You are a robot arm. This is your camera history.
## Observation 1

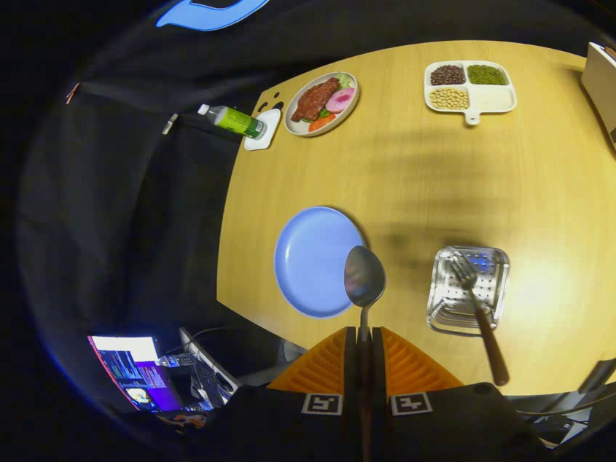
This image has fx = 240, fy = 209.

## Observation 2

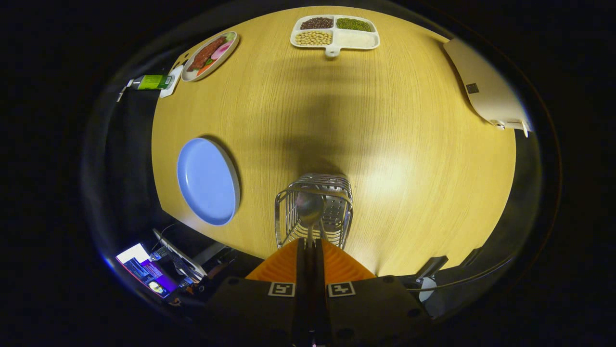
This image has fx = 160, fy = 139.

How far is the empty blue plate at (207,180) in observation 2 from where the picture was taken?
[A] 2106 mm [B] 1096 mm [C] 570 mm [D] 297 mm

D

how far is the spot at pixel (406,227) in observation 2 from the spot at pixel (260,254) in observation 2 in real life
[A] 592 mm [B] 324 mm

B

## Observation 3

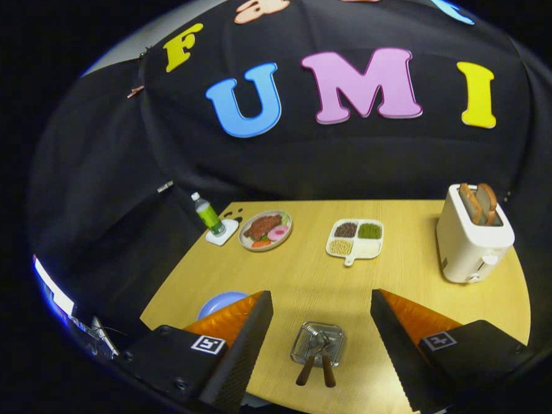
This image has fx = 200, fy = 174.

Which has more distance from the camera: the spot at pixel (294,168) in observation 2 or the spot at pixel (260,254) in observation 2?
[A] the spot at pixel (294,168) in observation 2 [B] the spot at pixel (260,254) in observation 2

B

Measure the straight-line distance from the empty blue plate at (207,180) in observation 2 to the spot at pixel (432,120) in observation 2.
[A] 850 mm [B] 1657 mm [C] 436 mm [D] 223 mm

C

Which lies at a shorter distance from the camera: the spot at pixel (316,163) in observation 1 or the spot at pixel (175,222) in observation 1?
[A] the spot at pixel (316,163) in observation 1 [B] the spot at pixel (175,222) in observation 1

A

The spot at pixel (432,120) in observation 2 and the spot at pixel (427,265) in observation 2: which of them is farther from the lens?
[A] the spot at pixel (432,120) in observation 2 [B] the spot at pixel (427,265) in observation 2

B

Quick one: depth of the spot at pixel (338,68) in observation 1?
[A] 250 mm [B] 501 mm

B

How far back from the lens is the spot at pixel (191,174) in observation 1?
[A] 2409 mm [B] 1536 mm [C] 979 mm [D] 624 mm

C

